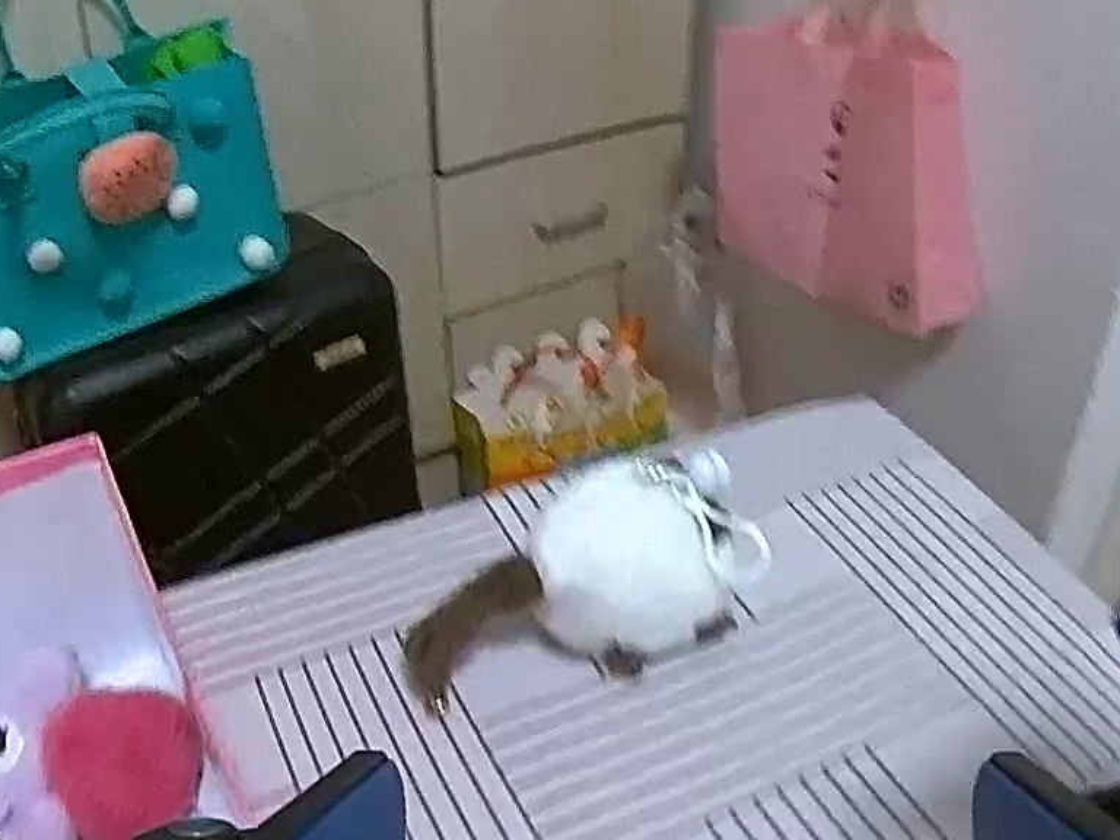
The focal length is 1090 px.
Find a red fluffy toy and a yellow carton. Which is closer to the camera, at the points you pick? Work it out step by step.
Red fluffy toy: pixel (124, 761), depth ≈ 32.0 cm
Yellow carton: pixel (559, 411), depth ≈ 130.0 cm
Compare the depths: 32.0 < 130.0
Answer: red fluffy toy
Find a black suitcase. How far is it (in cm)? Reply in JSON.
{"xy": [231, 419], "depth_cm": 88.0}
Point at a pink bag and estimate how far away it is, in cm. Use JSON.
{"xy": [850, 185], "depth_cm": 99.4}
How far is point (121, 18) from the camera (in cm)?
79.5
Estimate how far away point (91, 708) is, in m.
0.325
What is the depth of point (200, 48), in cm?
81.5
